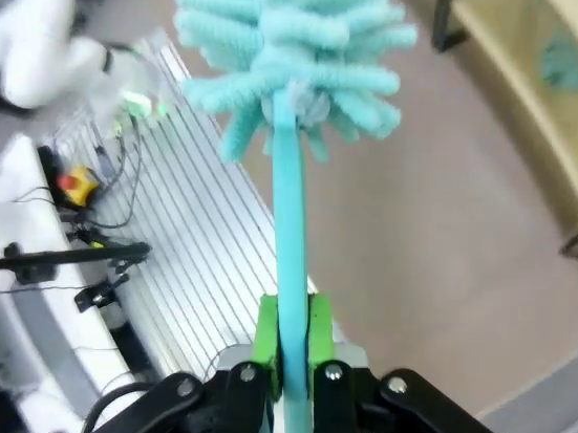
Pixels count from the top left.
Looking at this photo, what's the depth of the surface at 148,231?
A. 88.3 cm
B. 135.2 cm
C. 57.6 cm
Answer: A.
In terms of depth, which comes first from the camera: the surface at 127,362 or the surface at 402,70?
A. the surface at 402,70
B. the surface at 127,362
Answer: A.
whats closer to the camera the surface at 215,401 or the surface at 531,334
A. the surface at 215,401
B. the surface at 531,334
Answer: A.
